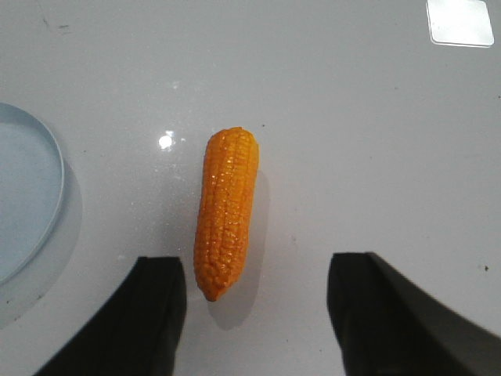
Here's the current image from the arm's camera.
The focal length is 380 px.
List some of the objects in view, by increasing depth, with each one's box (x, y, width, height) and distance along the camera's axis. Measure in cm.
1. orange toy corn: [194, 127, 65, 175]; 29.7 cm
2. light blue plate: [0, 103, 64, 181]; 33.8 cm
3. white square object: [427, 0, 67, 47]; 41.7 cm

